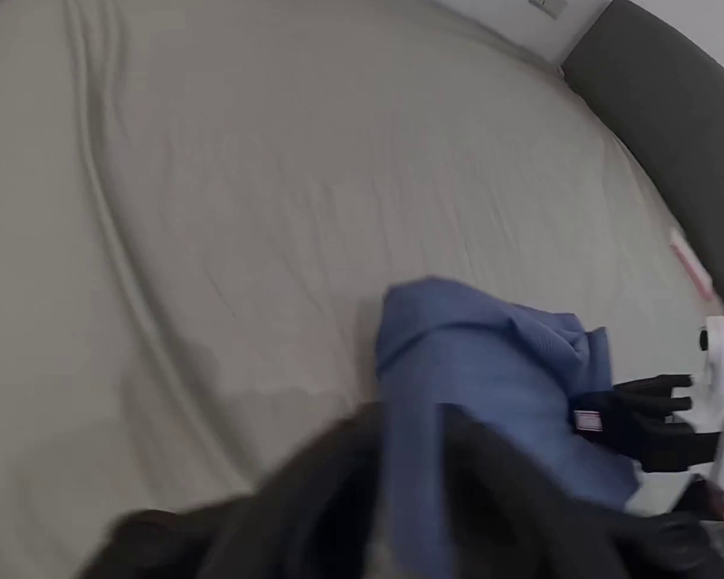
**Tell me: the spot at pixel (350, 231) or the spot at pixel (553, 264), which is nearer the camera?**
Pretty sure it's the spot at pixel (350, 231).

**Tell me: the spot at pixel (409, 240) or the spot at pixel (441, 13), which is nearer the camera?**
Pretty sure it's the spot at pixel (409, 240).

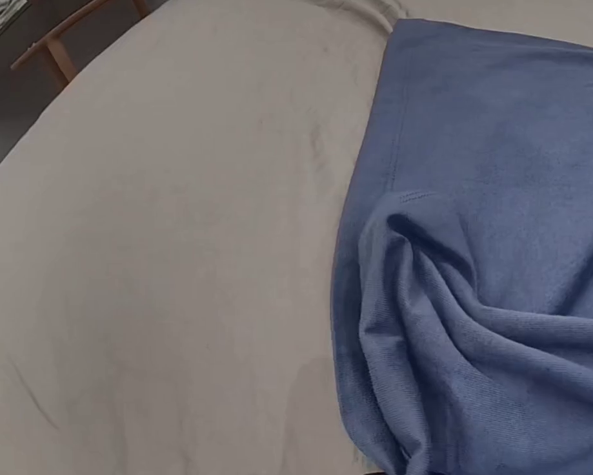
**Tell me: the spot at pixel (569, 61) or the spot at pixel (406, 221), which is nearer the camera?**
Pretty sure it's the spot at pixel (406, 221).

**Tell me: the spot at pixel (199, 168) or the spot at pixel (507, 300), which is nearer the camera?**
Pretty sure it's the spot at pixel (507, 300).

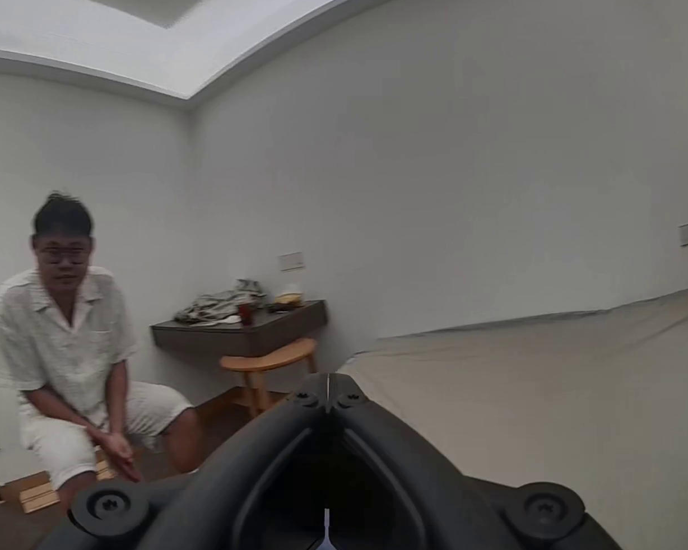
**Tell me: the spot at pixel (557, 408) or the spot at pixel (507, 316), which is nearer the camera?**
Pretty sure it's the spot at pixel (557, 408).

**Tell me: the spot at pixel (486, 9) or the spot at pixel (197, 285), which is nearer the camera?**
Pretty sure it's the spot at pixel (486, 9).

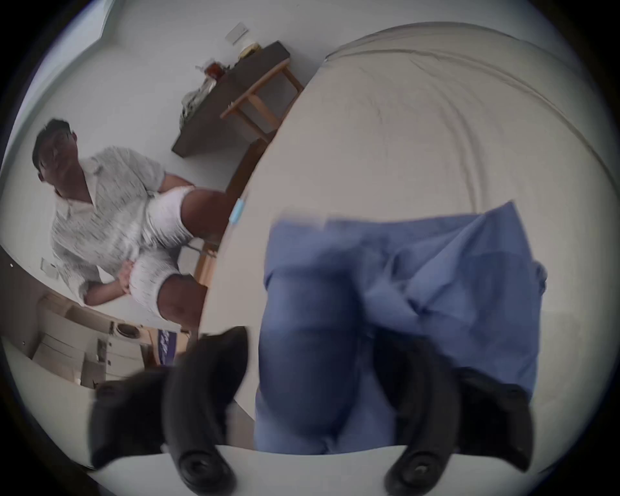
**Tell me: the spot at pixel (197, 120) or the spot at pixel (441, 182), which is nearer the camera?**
Pretty sure it's the spot at pixel (441, 182).

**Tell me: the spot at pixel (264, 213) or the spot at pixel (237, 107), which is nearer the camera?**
Pretty sure it's the spot at pixel (264, 213).

